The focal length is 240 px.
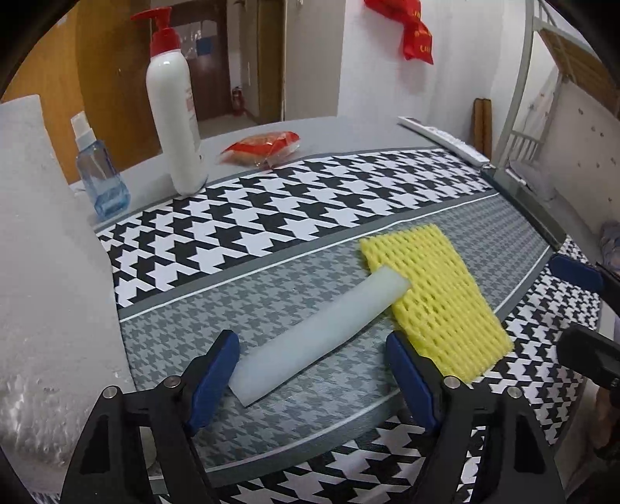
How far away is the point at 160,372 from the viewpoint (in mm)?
107

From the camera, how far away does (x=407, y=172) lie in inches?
9.80

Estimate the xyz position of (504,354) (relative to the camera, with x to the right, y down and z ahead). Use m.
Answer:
(0.130, 0.057, 0.115)

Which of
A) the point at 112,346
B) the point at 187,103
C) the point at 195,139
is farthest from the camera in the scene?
the point at 195,139

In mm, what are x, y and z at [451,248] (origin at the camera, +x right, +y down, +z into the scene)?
(104, -16, 156)

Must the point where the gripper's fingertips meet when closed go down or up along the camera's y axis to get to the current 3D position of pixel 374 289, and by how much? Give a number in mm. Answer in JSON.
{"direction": "up", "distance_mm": 24}

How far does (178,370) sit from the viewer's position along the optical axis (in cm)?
10.9

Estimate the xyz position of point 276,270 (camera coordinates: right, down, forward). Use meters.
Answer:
(-0.023, 0.000, 0.154)

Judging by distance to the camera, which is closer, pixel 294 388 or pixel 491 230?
pixel 294 388

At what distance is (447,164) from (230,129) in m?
2.833

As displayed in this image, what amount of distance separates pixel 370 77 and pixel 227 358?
1422 mm

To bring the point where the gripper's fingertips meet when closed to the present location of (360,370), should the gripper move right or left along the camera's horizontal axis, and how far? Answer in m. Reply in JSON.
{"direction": "right", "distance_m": 0.025}

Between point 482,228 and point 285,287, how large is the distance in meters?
0.201

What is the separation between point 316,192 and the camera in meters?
0.212

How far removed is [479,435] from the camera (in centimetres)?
8.5

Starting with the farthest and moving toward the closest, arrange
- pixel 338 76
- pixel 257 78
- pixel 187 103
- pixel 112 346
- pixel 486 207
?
1. pixel 257 78
2. pixel 338 76
3. pixel 486 207
4. pixel 187 103
5. pixel 112 346

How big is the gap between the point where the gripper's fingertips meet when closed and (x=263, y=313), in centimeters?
3.0

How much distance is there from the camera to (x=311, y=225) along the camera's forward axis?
0.182m

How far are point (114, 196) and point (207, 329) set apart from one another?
206 mm

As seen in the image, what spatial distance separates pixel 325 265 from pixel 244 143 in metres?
0.184

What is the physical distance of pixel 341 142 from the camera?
0.960 ft

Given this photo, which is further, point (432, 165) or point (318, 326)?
point (432, 165)

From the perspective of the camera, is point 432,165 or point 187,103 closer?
point 187,103

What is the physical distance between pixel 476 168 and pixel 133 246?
1.500ft

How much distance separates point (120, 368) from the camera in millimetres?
96

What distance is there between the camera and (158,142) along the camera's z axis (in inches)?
81.69

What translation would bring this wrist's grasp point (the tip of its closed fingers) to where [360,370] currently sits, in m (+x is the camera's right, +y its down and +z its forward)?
(0.026, 0.017, -0.015)
